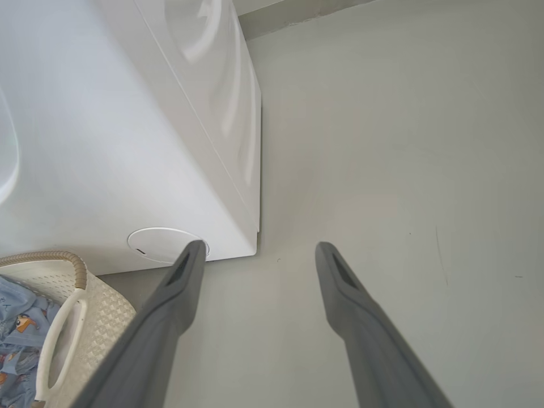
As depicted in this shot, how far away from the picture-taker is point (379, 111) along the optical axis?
51.4 cm

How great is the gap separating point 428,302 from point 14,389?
0.532 metres

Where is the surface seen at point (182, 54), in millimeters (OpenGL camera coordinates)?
(-83, 140, -252)

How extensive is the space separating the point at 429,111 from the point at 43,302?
0.704 metres

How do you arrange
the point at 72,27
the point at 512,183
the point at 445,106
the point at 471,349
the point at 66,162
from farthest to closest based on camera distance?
1. the point at 445,106
2. the point at 512,183
3. the point at 471,349
4. the point at 66,162
5. the point at 72,27

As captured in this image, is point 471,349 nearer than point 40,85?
No

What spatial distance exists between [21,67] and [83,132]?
5.7cm

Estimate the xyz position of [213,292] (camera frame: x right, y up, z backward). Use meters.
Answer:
(-0.086, -0.131, -0.407)

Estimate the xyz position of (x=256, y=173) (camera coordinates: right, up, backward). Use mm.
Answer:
(-26, 53, -471)

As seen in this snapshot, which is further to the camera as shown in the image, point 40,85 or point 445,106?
point 445,106

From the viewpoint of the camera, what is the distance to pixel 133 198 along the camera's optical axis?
0.277 metres

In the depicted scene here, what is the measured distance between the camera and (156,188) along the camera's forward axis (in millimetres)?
266

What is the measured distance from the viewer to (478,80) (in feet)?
1.606

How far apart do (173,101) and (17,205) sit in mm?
223

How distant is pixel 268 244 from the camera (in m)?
0.428

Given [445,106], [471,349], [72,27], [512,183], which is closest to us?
[72,27]

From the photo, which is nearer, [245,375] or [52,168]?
[52,168]

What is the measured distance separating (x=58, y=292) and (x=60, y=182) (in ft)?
0.876

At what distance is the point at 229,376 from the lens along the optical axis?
0.341 meters

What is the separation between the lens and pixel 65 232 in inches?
12.80

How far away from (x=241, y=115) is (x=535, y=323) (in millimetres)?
434

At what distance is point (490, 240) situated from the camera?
13.84 inches

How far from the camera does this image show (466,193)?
0.392 meters
